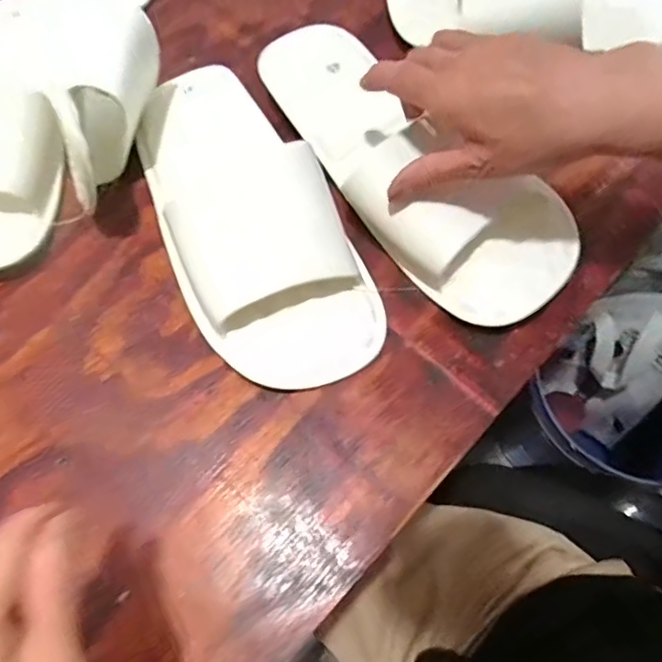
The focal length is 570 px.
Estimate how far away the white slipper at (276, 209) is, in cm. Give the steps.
Edges: (180, 76), (323, 386)
True size across the line of sight ≈ 22.7 cm
Apparent size = √((323 − 180)² + (386 − 76)²) = 341 px
Distance from the camera = focal length × true size / apparent size = 570 × 22.7 / 341 = 37.9 cm
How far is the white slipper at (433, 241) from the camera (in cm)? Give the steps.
Edges: (281, 35), (548, 302)
True size across the line of sight ≈ 25.7 cm
Apparent size = √((548 − 281)² + (302 − 35)²) = 378 px
Distance from the camera = focal length × true size / apparent size = 570 × 25.7 / 378 = 38.8 cm
